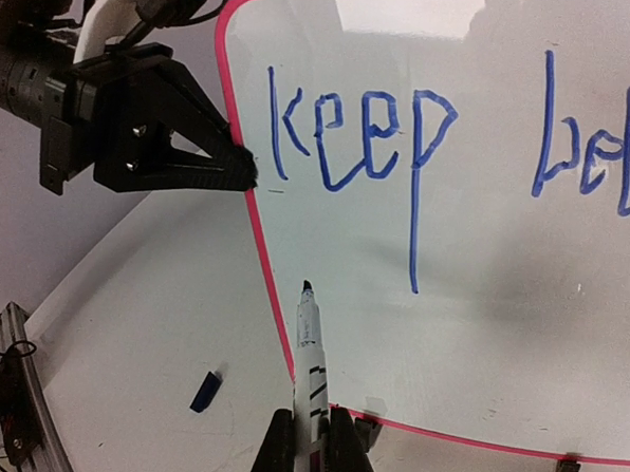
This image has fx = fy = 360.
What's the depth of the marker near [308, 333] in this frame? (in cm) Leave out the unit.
12.2
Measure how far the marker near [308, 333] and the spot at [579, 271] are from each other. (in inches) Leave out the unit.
4.9
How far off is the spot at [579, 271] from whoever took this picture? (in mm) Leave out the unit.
135
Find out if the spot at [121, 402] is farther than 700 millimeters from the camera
no
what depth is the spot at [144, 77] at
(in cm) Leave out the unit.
15.6
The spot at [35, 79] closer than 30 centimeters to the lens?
yes
